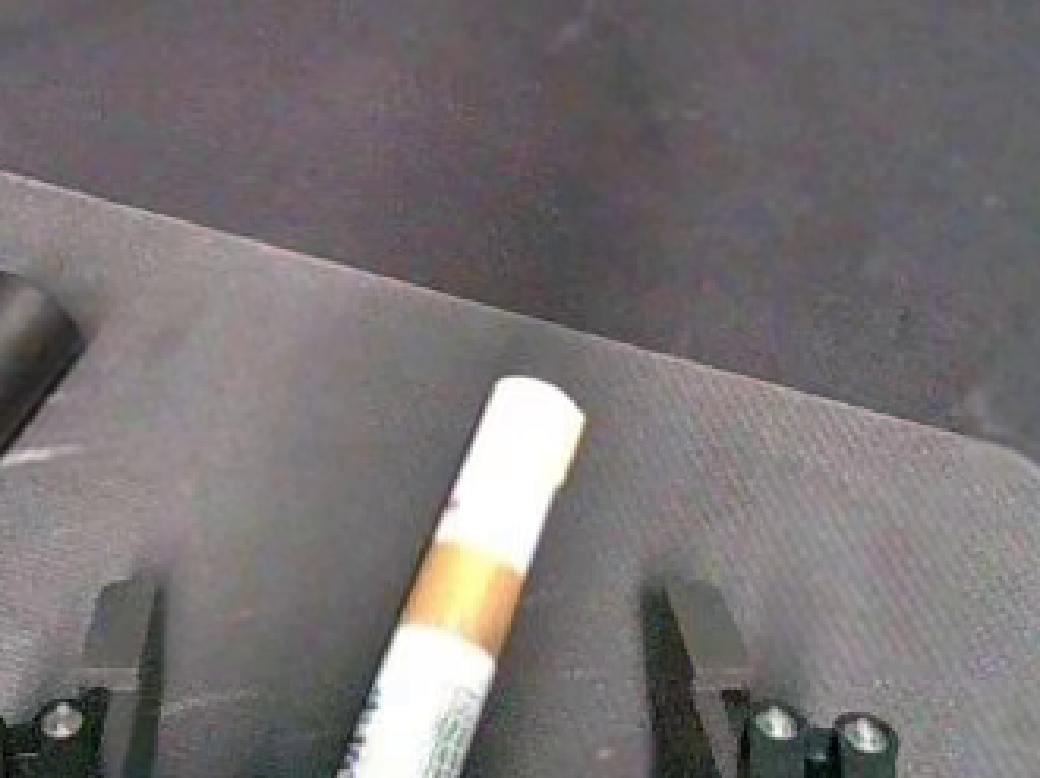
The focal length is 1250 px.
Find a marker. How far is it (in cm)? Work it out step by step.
Position in the image: (427, 700)
Edge pixels: (402, 623), (496, 660)
Span in pixels = √((496 - 402)² + (660 - 623)²) = 101 px
Physical span ≈ 1.4 cm
Depth = focal length × physical span / span in pixels = 1250 × 1.4 / 101 = 17.3 cm
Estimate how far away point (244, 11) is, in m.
0.255
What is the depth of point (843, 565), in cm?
19.3
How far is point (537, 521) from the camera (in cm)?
18.4
